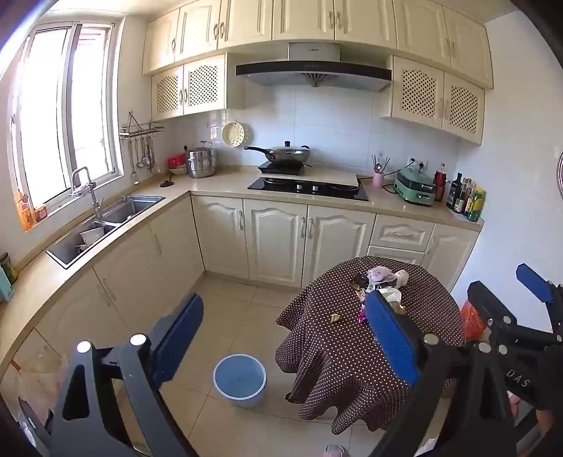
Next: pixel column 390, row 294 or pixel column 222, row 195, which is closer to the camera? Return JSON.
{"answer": "pixel column 390, row 294"}
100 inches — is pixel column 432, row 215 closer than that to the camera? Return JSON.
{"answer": true}
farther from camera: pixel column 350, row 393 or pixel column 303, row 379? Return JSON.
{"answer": "pixel column 303, row 379"}
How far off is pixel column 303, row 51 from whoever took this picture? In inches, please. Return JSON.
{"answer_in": 36.1}
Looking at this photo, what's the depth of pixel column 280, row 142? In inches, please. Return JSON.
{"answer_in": 61.9}
